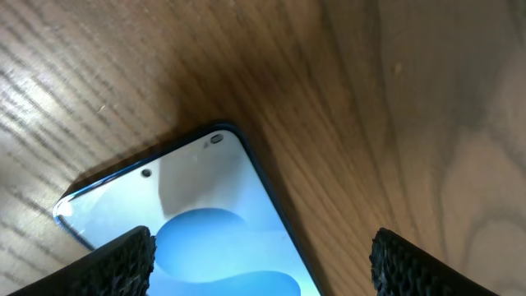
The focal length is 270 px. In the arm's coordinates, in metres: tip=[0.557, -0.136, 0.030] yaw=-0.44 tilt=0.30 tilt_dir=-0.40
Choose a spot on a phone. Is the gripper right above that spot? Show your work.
Phone: at (194, 193)
Going straight down, the gripper lands at: (244, 199)
Error right in the image ≈ -0.020 m
Error up in the image ≈ 0.006 m
Image right, in the arm's axes = (cos(yaw), sin(yaw)) = (cos(-0.44), sin(-0.44)) = (0.905, -0.426)
Image up, in the arm's axes = (-sin(yaw), cos(yaw)) = (0.426, 0.905)
Move = error right × image right + error up × image up = -0.020 × (0.905, -0.426) + 0.006 × (0.426, 0.905) = (-0.016, 0.014) m
New position = tip + move = (0.557, -0.136) + (-0.016, 0.014) = (0.541, -0.122) m
Distance to move = √((-0.016)² + 0.014²) = 0.021 m
Lined up (within 0.02 m)? 0.021 ≥ 0.02, so no
